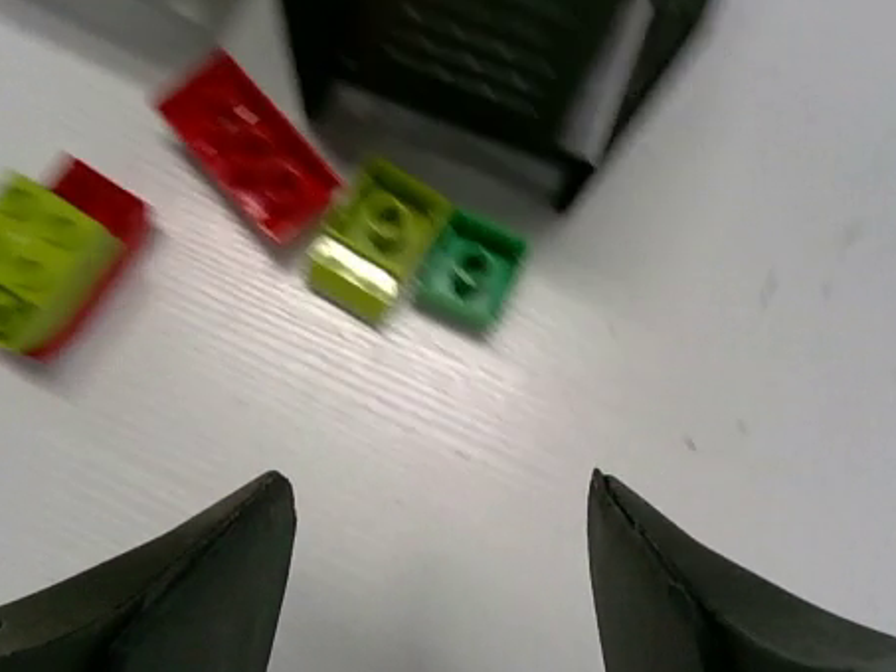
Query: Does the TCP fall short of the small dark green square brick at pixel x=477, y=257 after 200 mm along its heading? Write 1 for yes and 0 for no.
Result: 0
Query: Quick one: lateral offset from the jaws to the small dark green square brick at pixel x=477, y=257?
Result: Right 8 mm.
